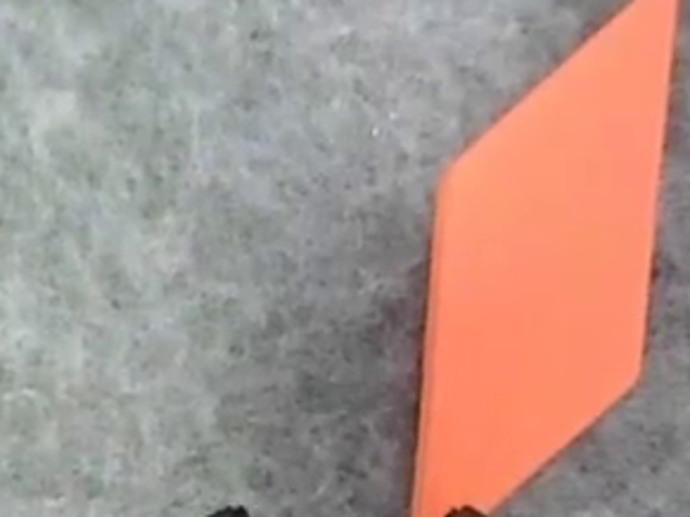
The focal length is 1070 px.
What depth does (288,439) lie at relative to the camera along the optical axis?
0.134 m

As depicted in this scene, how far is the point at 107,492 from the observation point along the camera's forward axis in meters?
0.133

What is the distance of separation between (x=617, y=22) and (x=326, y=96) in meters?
0.035

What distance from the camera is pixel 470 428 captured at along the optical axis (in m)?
0.129

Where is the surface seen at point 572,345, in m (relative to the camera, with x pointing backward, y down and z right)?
(-0.129, 0.010, 0.027)

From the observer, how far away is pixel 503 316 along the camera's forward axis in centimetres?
12.9

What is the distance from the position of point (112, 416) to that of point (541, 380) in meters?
0.053

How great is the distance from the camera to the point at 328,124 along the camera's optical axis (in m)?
0.134

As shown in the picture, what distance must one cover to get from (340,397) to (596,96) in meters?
0.047

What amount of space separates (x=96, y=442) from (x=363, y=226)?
0.043 metres

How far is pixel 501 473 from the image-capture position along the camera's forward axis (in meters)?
0.129

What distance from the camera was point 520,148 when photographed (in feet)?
0.419

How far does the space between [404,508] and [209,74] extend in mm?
59

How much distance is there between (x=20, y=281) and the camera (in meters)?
0.132

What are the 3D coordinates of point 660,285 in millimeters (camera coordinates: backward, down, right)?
(-137, 4, 40)

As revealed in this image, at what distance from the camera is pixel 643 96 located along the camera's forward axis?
0.129 meters

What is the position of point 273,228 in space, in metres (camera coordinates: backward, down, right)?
(-0.133, -0.004, -0.009)
